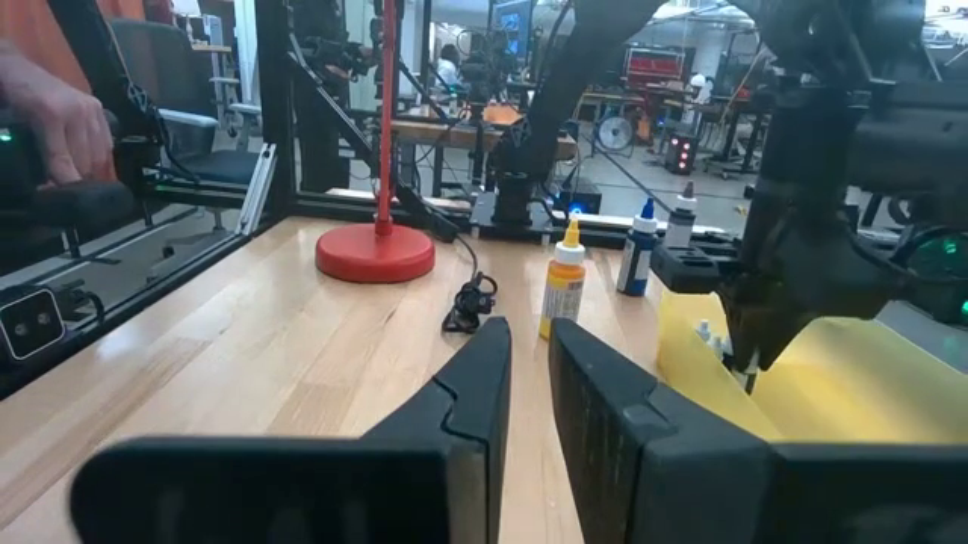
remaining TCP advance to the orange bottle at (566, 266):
33cm
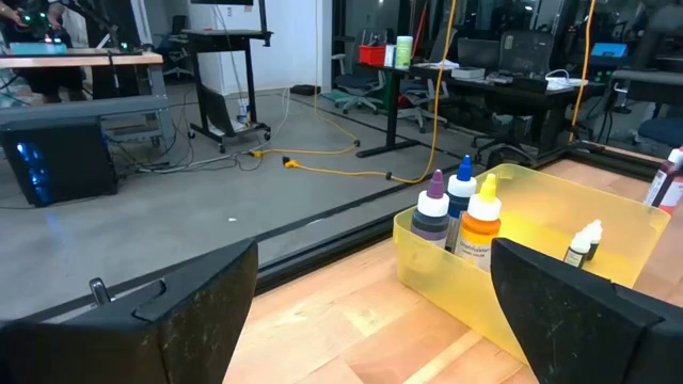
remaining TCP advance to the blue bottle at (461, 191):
23cm
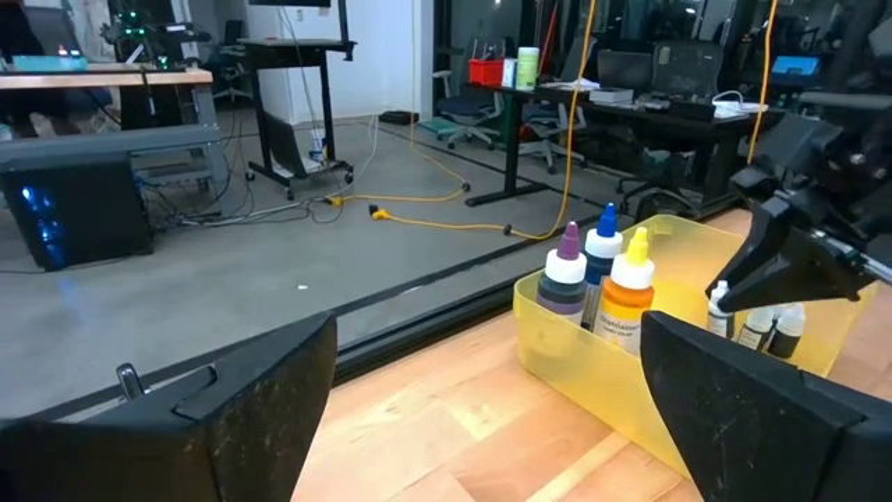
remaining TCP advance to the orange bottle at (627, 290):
18cm
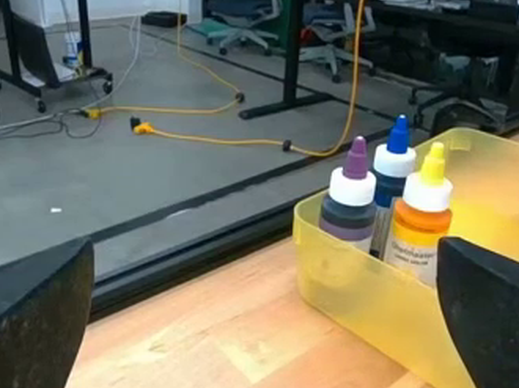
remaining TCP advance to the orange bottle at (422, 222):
18cm
